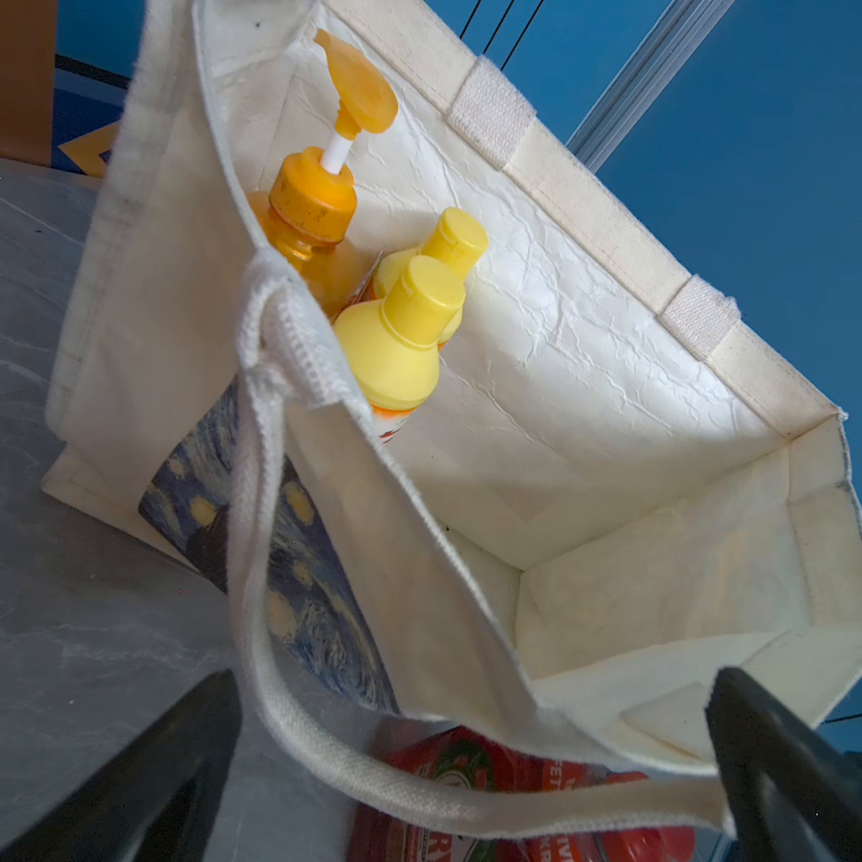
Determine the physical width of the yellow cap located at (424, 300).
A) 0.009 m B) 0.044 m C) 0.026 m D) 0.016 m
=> C
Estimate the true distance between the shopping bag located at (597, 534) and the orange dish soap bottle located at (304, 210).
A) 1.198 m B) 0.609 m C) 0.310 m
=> C
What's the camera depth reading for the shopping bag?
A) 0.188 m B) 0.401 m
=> B
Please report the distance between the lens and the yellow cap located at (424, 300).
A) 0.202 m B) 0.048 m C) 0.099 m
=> A
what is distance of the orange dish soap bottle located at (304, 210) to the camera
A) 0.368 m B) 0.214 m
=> B
